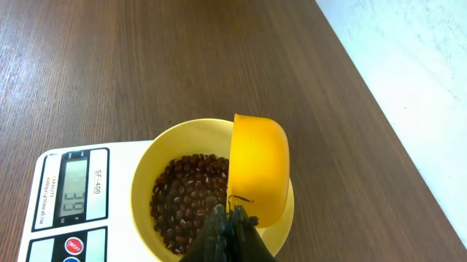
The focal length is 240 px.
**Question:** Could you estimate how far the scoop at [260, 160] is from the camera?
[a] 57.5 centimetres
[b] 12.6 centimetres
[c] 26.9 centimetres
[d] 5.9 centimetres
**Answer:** b

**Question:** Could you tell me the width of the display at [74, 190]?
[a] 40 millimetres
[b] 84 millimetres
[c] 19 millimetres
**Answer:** c

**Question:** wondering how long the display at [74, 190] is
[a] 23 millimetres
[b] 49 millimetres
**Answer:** b

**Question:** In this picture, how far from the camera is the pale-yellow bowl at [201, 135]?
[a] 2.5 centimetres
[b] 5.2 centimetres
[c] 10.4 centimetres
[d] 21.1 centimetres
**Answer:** d

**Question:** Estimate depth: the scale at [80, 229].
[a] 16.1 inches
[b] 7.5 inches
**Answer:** b

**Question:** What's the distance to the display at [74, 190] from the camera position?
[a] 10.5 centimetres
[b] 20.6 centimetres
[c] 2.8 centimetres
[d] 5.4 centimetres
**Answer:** b

